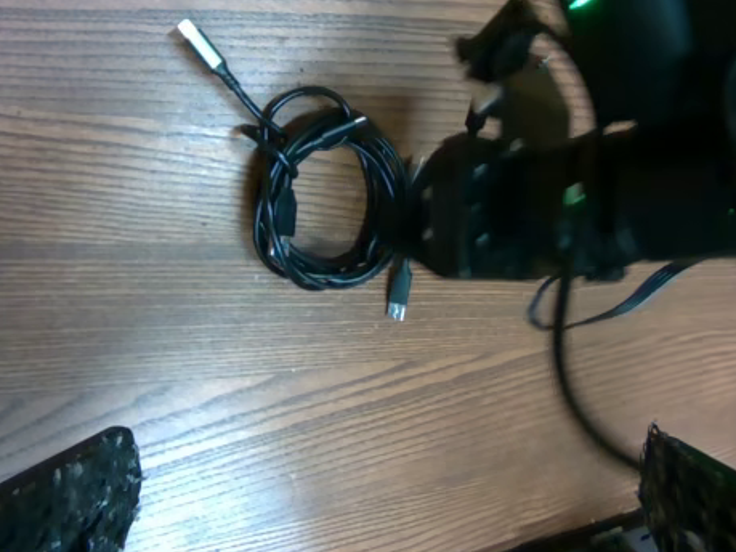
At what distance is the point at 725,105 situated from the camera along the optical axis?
152 millimetres

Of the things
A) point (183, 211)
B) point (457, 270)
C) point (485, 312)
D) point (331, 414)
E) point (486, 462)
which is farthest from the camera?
point (486, 462)

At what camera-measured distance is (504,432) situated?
46.8 cm

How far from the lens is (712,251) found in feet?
0.577

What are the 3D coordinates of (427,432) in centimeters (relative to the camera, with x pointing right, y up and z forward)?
(5.0, -13.0, 43.3)

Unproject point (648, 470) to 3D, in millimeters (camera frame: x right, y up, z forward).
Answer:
(51, -35, 91)

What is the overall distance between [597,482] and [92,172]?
1.763ft

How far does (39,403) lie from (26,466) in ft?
0.129

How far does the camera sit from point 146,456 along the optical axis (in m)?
0.346

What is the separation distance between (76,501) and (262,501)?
334 mm

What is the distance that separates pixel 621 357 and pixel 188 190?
0.434 m

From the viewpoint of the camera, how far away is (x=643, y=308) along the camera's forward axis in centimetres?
51.5

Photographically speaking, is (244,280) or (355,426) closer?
(244,280)

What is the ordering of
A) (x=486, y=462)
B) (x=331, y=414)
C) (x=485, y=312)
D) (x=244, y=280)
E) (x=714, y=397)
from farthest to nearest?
(x=714, y=397) > (x=486, y=462) > (x=485, y=312) > (x=331, y=414) > (x=244, y=280)

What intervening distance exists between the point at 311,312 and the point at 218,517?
0.159 m

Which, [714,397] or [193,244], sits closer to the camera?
[193,244]

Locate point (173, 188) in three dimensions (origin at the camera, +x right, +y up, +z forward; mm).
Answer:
(-117, 53, 322)

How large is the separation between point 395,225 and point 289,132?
0.310ft

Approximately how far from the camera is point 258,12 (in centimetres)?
32.2

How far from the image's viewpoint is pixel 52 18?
28.3cm

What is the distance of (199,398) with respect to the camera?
1.156 ft

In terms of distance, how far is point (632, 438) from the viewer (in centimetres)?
54.6

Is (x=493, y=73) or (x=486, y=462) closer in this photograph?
(x=493, y=73)
